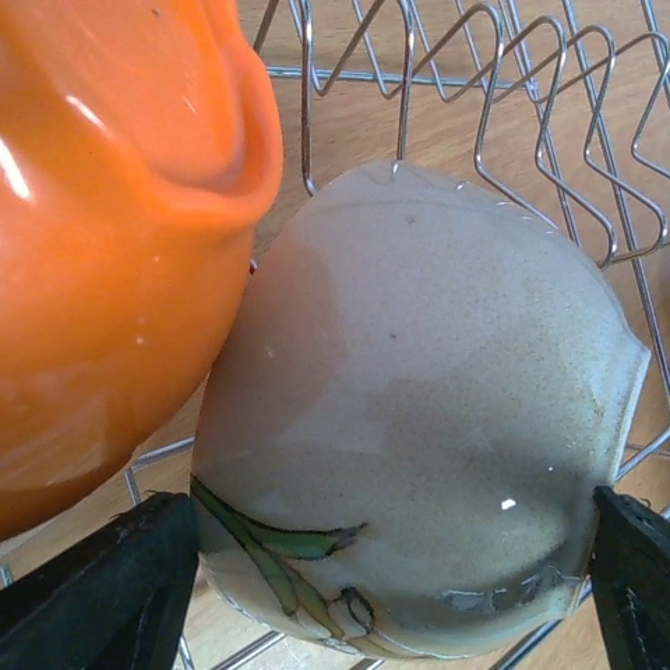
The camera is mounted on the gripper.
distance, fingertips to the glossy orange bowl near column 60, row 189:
7 centimetres.
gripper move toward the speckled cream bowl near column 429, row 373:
Right by 1 centimetre / up by 3 centimetres / back by 0 centimetres.
